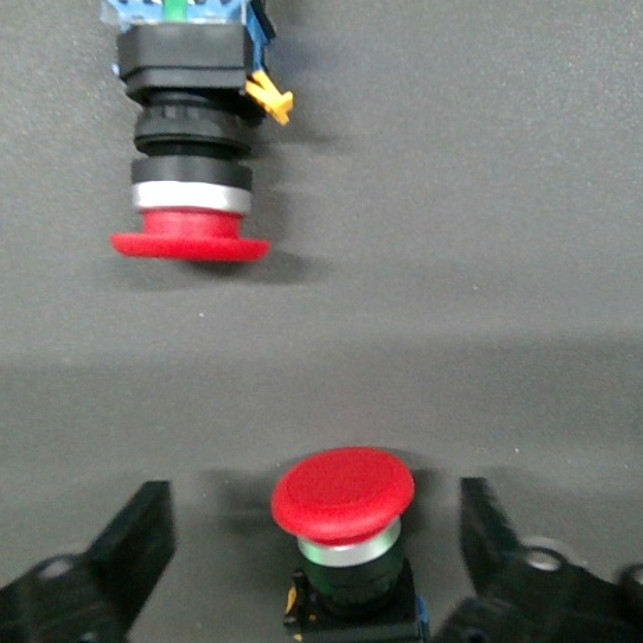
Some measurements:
> How much space is there between your fingertips and the red-capped button at (343, 496)?
2.7 centimetres.
